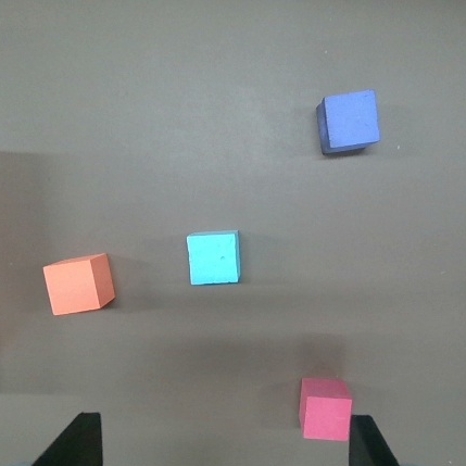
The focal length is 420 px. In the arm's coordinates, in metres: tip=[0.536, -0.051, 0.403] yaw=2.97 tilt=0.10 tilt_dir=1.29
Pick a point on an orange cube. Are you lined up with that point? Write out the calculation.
Orange cube: pixel (78, 282)
Going straight down, the gripper lands at: (249, 255)
Gap right in the picture ≈ -0.208 m
Gap up in the picture ≈ -0.020 m
Picture right, in the arm's axes = (cos(yaw), sin(yaw)) = (cos(2.97), sin(2.97)) = (-0.985, 0.171)
Picture up, in the arm's axes = (-sin(yaw), cos(yaw)) = (-0.171, -0.985)
Move = gap right × picture right + gap up × picture up = -0.208 × (-0.985, 0.171) + (-0.020) × (-0.171, -0.985) = (0.208, -0.016) m
New position = tip + move = (0.536, -0.051) + (0.208, -0.016) = (0.744, -0.067) m
Length of the move = √(0.208² + (-0.016)²) = 0.209 m
Lined up (within 0.02 m)? 0.209 ≥ 0.02, so no
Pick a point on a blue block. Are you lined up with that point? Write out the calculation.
Blue block: pixel (213, 250)
Going straight down, the gripper lands at: (249, 255)
Gap right in the picture ≈ -0.043 m
Gap up in the picture ≈ 0.017 m
Picture right, in the arm's axes = (cos(yaw), sin(yaw)) = (cos(2.97), sin(2.97)) = (-0.985, 0.171)
Picture up, in the arm's axes = (-sin(yaw), cos(yaw)) = (-0.171, -0.985)
Move = gap right × picture right + gap up × picture up = -0.043 × (-0.985, 0.171) + 0.017 × (-0.171, -0.985) = (0.039, -0.024) m
New position = tip + move = (0.536, -0.051) + (0.039, -0.024) = (0.575, -0.075) m
Length of the move = √(0.039² + (-0.024)²) = 0.046 m
Lined up (within 0.02 m)? 0.046 ≥ 0.02, so no
